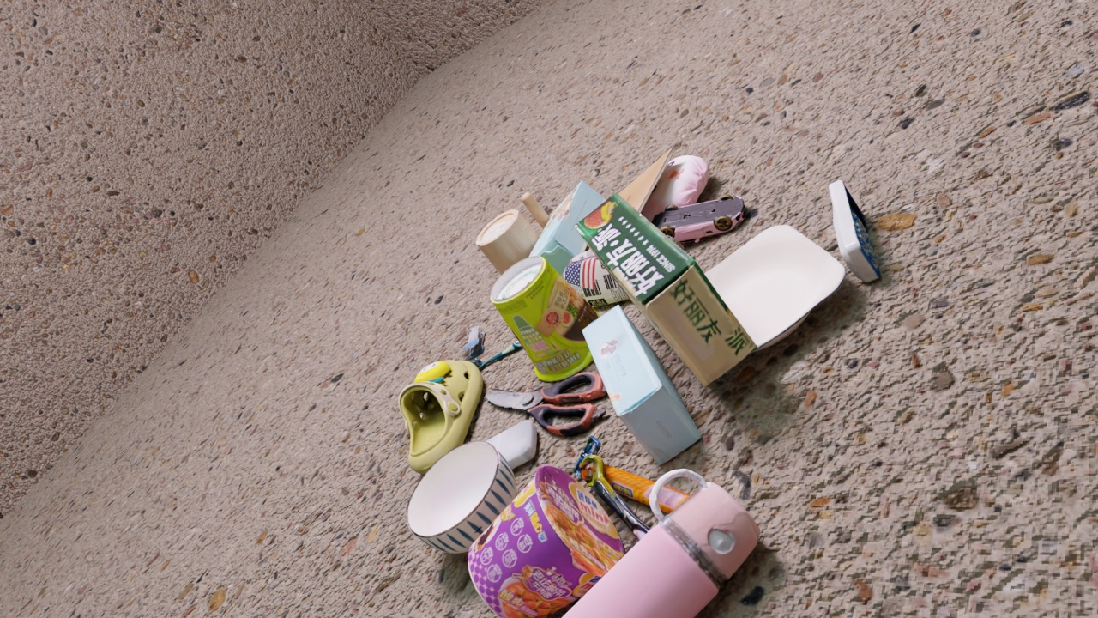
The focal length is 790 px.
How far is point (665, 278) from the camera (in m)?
0.75
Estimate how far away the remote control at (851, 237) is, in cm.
76.7
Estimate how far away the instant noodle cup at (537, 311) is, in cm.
94.2
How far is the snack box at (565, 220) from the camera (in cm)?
112.1
